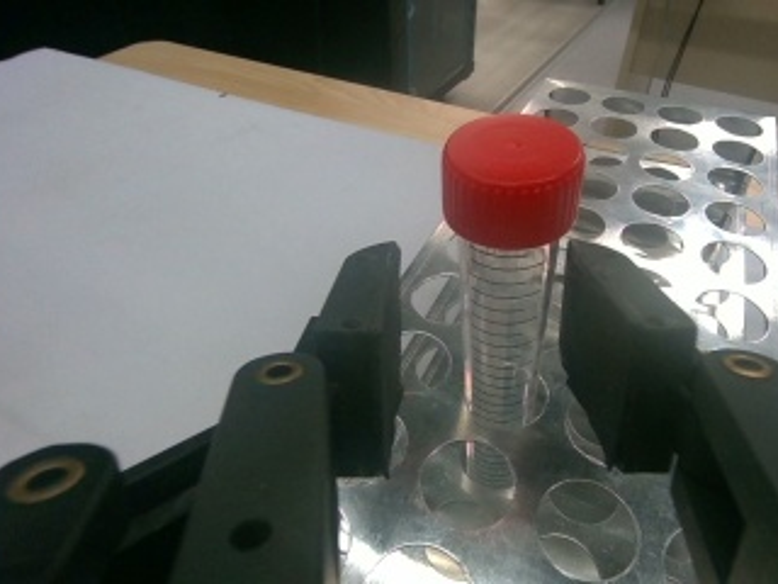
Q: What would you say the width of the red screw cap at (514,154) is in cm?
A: approximately 1.7 centimeters
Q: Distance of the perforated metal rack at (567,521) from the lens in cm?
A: approximately 9.9 centimeters
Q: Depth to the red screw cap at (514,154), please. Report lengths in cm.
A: approximately 6.6 centimeters
